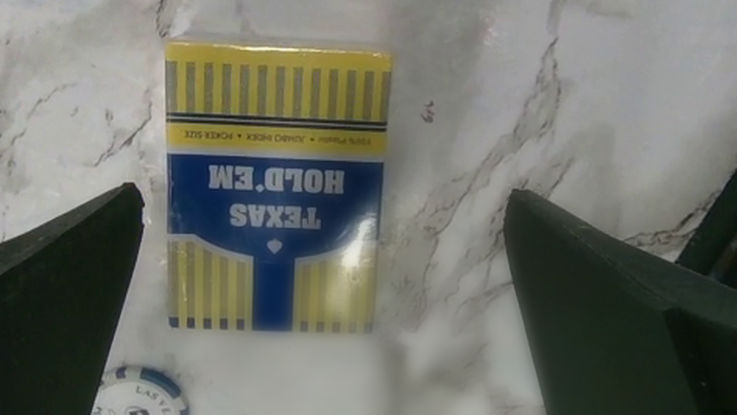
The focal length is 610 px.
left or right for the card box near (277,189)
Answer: Left
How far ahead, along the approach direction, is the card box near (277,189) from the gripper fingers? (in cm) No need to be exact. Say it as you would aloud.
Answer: Two centimetres
